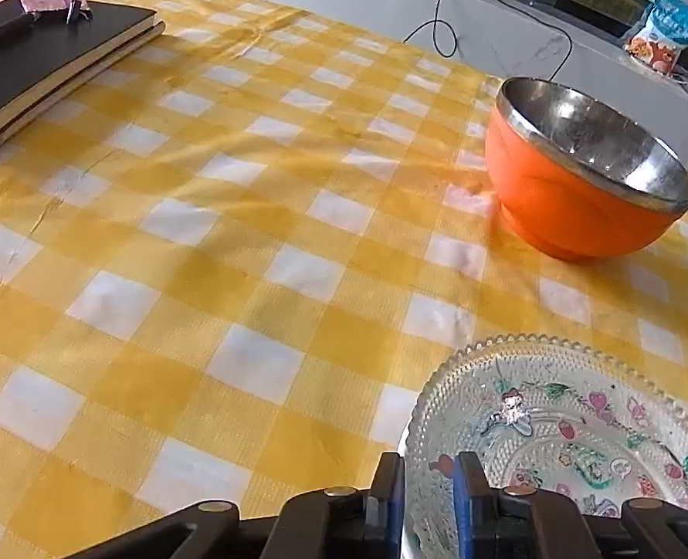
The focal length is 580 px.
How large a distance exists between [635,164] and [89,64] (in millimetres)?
342

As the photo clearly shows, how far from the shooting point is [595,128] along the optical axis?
0.319 metres

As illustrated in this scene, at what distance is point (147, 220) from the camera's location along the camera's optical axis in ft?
0.798

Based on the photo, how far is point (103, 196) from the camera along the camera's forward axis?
0.249 meters

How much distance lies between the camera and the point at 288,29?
475mm

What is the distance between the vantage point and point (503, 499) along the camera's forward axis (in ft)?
0.335

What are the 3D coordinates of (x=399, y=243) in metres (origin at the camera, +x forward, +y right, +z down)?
(0.275, 0.026, -0.017)

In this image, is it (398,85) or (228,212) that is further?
(398,85)

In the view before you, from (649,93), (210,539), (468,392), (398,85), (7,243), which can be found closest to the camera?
(210,539)

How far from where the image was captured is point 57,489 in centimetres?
14.7

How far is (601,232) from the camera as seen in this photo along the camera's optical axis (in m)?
0.264

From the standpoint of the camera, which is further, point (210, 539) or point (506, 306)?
point (506, 306)

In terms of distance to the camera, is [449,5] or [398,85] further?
[449,5]

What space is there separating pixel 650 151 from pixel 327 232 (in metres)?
0.204

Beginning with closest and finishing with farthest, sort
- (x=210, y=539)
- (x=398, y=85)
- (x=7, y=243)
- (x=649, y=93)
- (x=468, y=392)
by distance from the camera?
(x=210, y=539) < (x=468, y=392) < (x=7, y=243) < (x=398, y=85) < (x=649, y=93)

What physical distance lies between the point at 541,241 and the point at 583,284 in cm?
3.3

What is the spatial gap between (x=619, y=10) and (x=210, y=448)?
174.5cm

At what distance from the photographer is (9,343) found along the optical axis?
0.179 metres

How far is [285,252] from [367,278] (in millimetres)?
38

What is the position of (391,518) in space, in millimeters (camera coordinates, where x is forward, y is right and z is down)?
(100, 8, 44)

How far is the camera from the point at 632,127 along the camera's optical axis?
31.8 cm

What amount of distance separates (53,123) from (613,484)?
0.322 m

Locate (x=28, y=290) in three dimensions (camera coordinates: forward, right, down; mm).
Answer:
(199, -122, 2)
